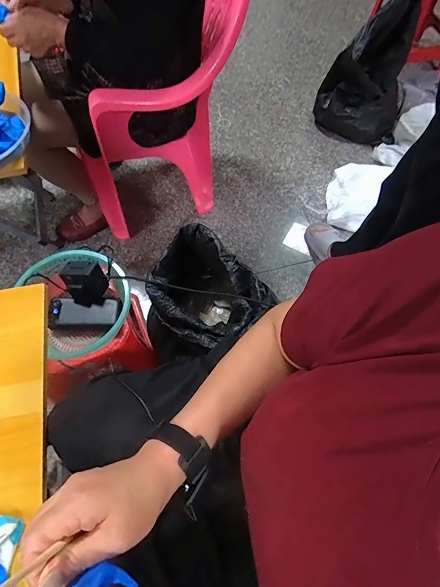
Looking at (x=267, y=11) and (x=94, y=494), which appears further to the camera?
(x=267, y=11)

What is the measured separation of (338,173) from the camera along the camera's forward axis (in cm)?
123.8

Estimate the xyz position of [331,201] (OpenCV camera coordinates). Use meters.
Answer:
(0.390, -0.319, 1.201)

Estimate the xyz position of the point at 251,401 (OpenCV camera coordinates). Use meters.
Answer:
(0.034, 0.118, 0.369)

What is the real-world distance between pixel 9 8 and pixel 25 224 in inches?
24.23

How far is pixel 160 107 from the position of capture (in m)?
0.802

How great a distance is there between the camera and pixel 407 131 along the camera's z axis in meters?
1.228

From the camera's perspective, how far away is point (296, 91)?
1478 millimetres

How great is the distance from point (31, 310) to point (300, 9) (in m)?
1.999

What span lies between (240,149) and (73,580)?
1.337 m

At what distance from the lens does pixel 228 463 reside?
1.582 feet

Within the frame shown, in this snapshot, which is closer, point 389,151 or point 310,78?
point 389,151

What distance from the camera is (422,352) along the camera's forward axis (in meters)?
0.206

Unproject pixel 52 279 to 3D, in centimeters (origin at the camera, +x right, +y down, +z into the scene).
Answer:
(-36.3, -3.0, 75.5)

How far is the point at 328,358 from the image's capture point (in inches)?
10.58

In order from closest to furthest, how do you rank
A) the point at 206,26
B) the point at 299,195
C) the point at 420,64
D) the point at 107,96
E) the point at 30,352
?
the point at 30,352 < the point at 107,96 < the point at 206,26 < the point at 299,195 < the point at 420,64

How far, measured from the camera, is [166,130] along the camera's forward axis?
0.903 metres

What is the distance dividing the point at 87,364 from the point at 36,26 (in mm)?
692

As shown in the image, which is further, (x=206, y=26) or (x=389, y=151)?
(x=389, y=151)

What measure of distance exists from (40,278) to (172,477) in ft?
1.932

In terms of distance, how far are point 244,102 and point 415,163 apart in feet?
3.723

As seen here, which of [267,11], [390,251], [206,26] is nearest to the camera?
[390,251]

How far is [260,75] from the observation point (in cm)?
149.0
